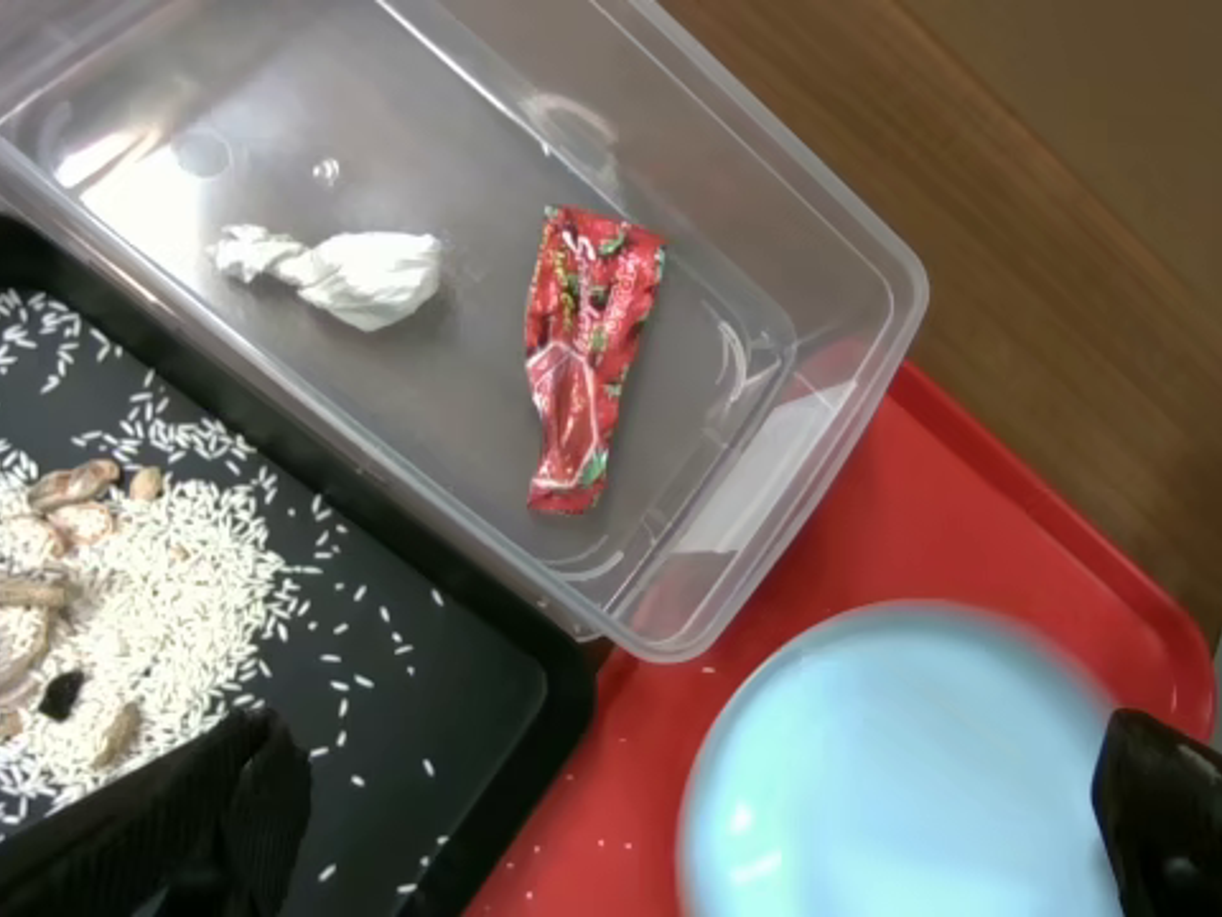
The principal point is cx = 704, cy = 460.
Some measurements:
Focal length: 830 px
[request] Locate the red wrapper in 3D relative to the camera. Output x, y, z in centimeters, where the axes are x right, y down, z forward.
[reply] (-4.4, -8.8, 36.3)
